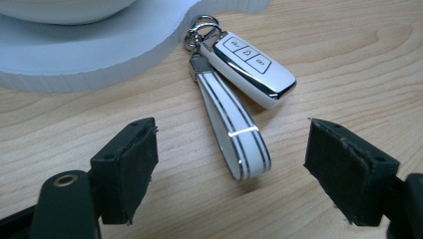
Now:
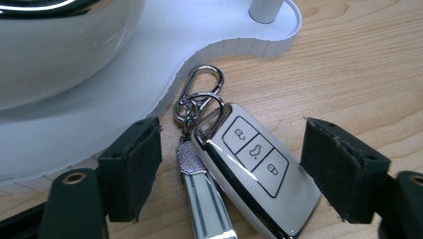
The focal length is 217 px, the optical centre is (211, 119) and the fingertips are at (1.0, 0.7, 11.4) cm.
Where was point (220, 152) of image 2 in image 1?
[222, 50]
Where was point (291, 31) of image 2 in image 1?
out of view
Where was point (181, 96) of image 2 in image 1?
[188, 30]
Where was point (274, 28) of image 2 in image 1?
out of view
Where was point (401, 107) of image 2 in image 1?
[353, 43]
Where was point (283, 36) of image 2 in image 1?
out of view
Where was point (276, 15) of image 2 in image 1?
out of view
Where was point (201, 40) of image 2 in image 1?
out of view
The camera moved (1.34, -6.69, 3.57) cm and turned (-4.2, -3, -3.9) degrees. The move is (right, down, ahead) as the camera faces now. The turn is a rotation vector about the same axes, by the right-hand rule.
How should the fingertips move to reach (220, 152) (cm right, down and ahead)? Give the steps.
Same point in image 1: (222, 50)
Lens distortion: small
Corrected for the turn = (222, 50) rotated by (4.2, 3, 3.9) degrees = (239, 33)
Parallax in y = 33 - 152 = -119 px
Pixels from centre = 33 - 119 = -86 px
Depth = (focal length * move down - pixels from centre * move ahead) / parallax = (217 * (-6.69) - (-86) * 3.57) / (-119) = (-1451.73 - (-307.02)) / (-119) = -1144.71 / (-119) = 9.6 cm
Right of the camera = (x - centre x) * depth / focal length = (220 - 211) * 9.6 / 217 = 0.4 cm
Down from the camera = (y - centre y) * depth / focal length = (152 - 119) * 9.6 / 217 = 1.5 cm
Offset = (right, down, depth) - fingertips = (0.4, 1.5, 9.6) - (1.0, 0.7, 11.4) = (-0.6, 0.8, -1.8) cm
Is that point where the fingertips would close? yes
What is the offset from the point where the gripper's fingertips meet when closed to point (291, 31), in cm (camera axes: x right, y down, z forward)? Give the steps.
Same point in image 1: out of view, so can't triangulate
Estimated depth: about 15.4 cm
Right of the camera = (x - centre x) * depth / focal length = (291 - 211) * 15.4 / 217 = 5.7 cm
Down from the camera = (y - centre y) * depth / focal length = (31 - 119) * 15.4 / 217 = -6.2 cm
Offset = (right, down, depth) - fingertips = (5.7, -6.2, 15.4) - (1.0, 0.7, 11.4) = (4.7, -6.9, 4.0) cm
Is that point where the fingertips would close? no
